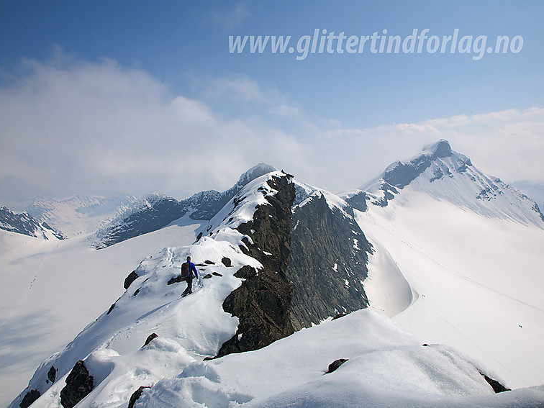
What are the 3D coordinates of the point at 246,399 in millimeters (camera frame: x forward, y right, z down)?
(5013, -487, 3753)

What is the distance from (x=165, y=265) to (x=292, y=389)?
15.1m

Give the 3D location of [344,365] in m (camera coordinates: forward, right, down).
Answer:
(5.87, 1.58, 3.59)

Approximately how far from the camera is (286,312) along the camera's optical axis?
57.1 feet

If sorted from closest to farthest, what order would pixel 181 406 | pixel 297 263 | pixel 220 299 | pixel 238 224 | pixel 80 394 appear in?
pixel 181 406, pixel 80 394, pixel 220 299, pixel 238 224, pixel 297 263

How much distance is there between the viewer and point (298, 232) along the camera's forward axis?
75512 millimetres

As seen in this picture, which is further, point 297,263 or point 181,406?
point 297,263

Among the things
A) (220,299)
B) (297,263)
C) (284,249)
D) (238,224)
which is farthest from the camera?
(297,263)

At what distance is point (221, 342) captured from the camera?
35.5 feet

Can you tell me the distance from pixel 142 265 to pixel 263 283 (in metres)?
9.84

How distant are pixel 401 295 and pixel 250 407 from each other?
290 feet

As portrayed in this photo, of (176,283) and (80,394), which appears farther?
(176,283)

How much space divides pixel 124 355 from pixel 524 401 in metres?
11.2

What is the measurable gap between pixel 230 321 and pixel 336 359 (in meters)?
6.43

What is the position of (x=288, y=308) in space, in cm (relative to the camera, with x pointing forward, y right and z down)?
(1816, 109, 726)

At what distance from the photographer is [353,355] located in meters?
6.92

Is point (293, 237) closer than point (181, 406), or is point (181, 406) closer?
point (181, 406)

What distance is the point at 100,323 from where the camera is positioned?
50.1ft

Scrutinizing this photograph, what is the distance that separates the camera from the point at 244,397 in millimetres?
5074

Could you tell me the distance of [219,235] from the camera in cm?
2335

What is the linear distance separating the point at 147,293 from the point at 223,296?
5.04 metres

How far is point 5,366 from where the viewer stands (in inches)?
1411

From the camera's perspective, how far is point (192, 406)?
15.8 feet
